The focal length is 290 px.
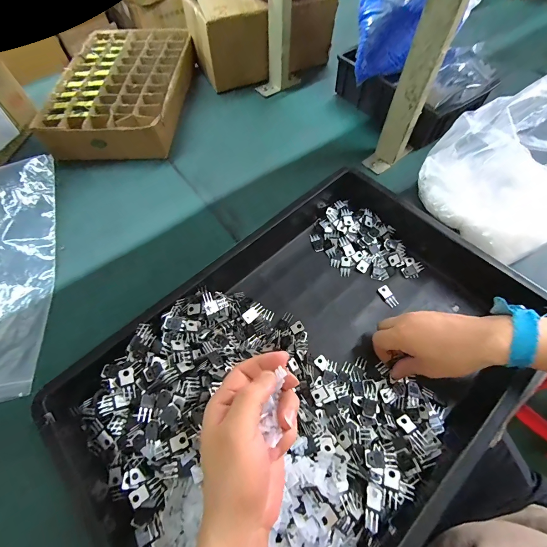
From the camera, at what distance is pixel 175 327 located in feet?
1.194

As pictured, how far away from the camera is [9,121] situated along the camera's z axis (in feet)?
2.070

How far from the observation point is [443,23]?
0.407 metres

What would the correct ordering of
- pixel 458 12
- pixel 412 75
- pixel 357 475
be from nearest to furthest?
pixel 357 475 → pixel 458 12 → pixel 412 75

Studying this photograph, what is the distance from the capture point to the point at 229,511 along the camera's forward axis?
19.5 cm

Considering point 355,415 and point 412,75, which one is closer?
point 355,415

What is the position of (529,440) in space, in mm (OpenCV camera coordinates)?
(1000, 653, 1137)

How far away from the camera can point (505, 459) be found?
1.447 feet

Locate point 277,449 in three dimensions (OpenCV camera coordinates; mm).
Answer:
(3, 145, 239)

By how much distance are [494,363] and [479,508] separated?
292 mm

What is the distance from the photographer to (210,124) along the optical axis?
0.705 m

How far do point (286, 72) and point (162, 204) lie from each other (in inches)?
17.77

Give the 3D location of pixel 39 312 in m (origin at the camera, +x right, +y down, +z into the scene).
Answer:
(-0.370, 0.062, 0.460)

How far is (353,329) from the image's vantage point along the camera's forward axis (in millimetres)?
432

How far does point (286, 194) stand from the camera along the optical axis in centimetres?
54.8

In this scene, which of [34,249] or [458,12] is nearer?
[458,12]

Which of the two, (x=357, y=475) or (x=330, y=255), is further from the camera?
(x=330, y=255)

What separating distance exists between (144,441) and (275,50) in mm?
812

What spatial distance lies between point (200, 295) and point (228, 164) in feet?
1.204

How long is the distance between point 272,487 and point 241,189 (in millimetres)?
477

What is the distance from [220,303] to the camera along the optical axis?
406 mm

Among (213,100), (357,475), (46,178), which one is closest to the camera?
(357,475)

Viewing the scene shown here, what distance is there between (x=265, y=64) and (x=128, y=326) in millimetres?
700
